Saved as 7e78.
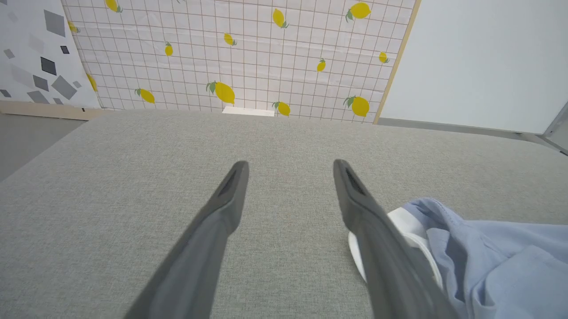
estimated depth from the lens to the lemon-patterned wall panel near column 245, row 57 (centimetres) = 83.1
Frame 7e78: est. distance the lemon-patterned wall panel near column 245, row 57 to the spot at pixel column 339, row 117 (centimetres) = 47.4
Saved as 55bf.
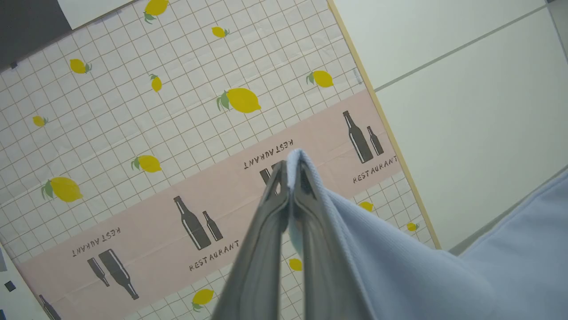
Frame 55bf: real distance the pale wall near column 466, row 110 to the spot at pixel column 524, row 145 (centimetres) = 38.6
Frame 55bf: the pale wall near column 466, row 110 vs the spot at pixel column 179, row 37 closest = spot at pixel column 179, row 37
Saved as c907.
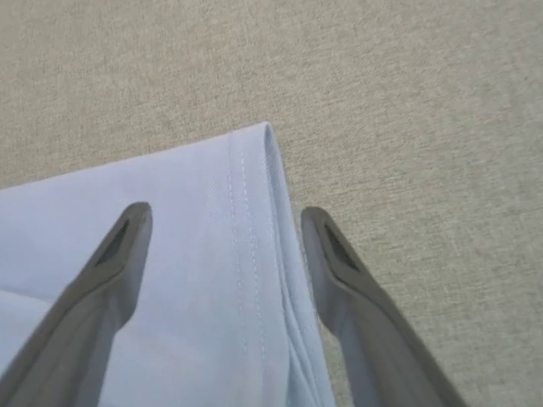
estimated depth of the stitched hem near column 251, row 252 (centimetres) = 15.9
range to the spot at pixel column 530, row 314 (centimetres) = 15.2
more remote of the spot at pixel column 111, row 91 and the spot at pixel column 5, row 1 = spot at pixel column 5, row 1
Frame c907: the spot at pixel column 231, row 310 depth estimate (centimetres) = 15.6
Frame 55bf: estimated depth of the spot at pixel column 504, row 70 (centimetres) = 95.6
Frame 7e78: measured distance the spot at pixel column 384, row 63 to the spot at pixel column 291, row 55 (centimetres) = 36.8
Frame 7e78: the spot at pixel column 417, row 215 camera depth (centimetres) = 21.1
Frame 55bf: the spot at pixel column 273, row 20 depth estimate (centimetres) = 67.5
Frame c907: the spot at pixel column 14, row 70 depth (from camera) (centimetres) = 23.1
